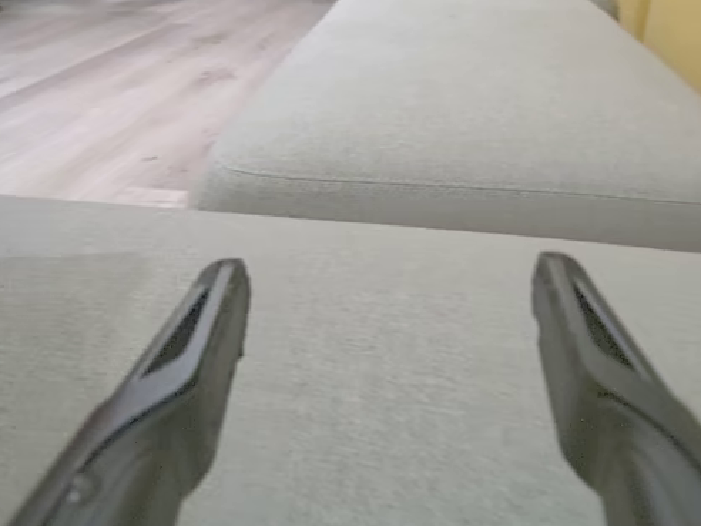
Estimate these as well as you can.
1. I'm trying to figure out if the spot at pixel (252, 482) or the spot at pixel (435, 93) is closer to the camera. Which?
The spot at pixel (252, 482) is closest.
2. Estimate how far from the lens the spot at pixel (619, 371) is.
Estimated at 0.082m.
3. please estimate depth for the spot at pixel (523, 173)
About 0.596m.
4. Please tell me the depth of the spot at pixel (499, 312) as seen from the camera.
Estimated at 0.337m.
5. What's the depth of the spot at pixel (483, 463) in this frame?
Maybe 0.251m.
